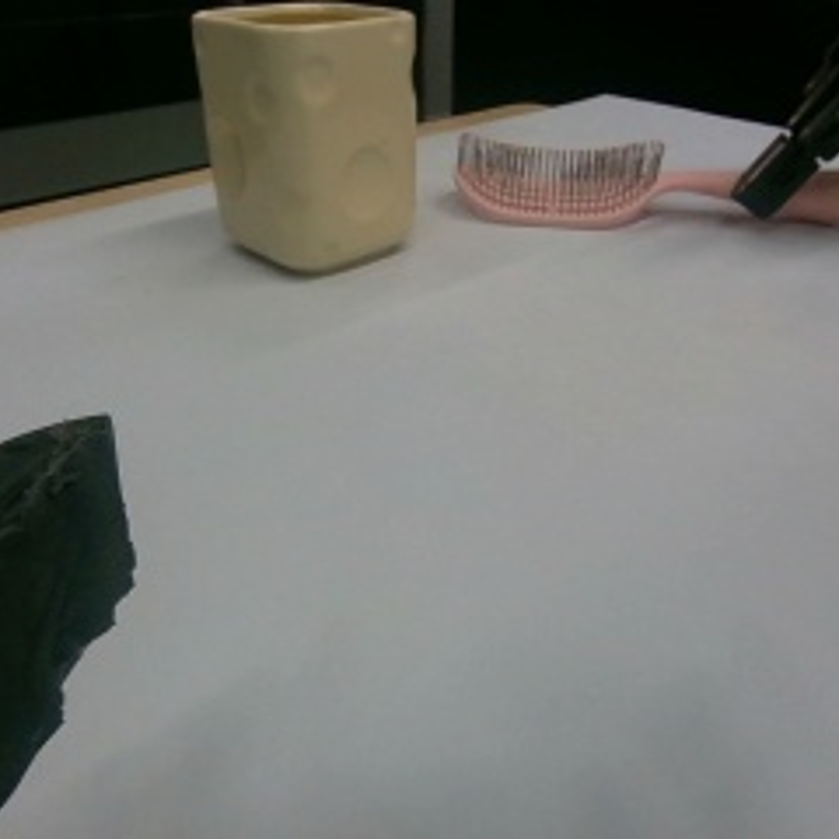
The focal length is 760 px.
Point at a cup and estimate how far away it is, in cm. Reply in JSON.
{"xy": [309, 134], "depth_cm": 32.6}
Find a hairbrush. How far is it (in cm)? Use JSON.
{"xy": [561, 176], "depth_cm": 42.6}
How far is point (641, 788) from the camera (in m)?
0.157
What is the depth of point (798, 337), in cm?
32.2
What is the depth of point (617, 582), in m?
0.205
